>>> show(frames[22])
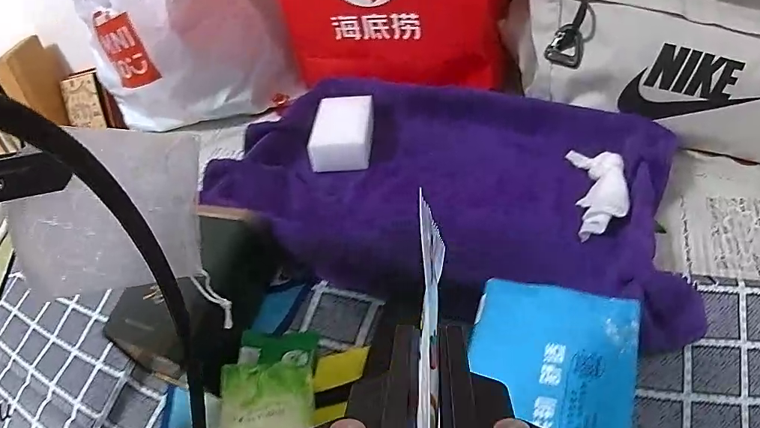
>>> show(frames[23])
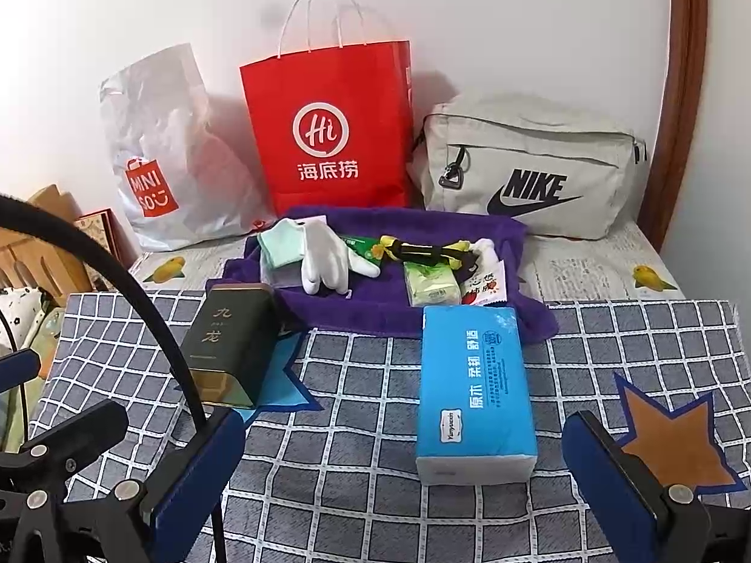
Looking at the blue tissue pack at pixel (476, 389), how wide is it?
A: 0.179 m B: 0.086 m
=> B
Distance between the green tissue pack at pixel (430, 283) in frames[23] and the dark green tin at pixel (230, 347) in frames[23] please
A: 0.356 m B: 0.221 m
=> B
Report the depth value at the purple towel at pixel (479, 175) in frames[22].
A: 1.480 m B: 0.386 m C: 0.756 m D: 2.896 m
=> B
